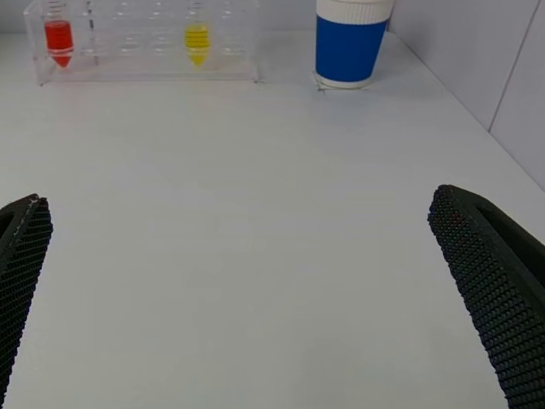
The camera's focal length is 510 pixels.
Query: Which would the camera see as farther away: pixel (101, 329) or pixel (195, 49)?
Result: pixel (195, 49)
Query: the depth at pixel (293, 294)? (Unit: mm) Just the number.
Result: 293
Query: Which one's nearer, pixel (344, 288) or pixel (450, 232)?
Result: pixel (450, 232)
